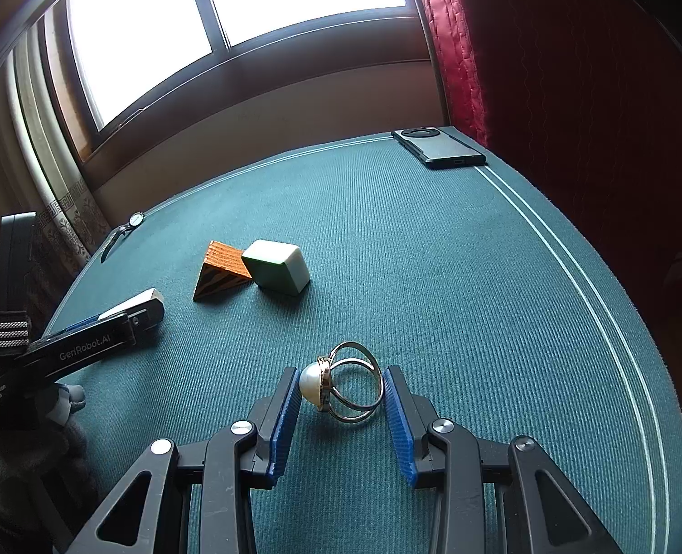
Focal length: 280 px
Question: Looking at this photo, what's the depth of the point at 132,143 in inches?
Answer: 21.6

Question: Which object lies further away from the lens, the point at 152,255 or the point at 298,264?
Answer: point at 152,255

Question: What depth would a depth sensor at the camera report for the point at 381,123 in inches?
Answer: 21.6

Question: Which is farther from the spot the photo was taken from, the point at 142,185 or the point at 473,391?
Answer: point at 142,185

Question: the depth at the point at 358,296 in inches?
Answer: 6.7

Question: What distance separates the point at 358,296 from the point at 298,264 in inches?
Answer: 1.7

